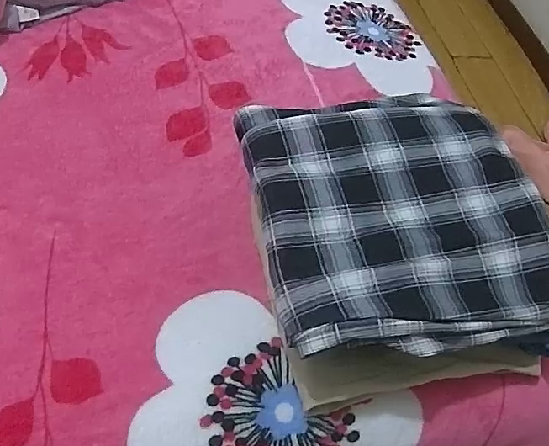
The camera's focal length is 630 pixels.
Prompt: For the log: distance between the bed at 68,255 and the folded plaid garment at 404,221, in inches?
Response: The actual distance between the bed at 68,255 and the folded plaid garment at 404,221 is close to 12.4 in.

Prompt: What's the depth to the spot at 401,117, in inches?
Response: The range from the camera to the spot at 401,117 is 21.4 in.

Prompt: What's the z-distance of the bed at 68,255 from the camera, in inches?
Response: The range from the camera to the bed at 68,255 is 22.6 in.

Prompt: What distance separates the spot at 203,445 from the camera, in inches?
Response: The distance from the camera to the spot at 203,445 is 18.9 in.

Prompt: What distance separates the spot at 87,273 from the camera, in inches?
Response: The distance between the lens and the spot at 87,273 is 22.2 in.

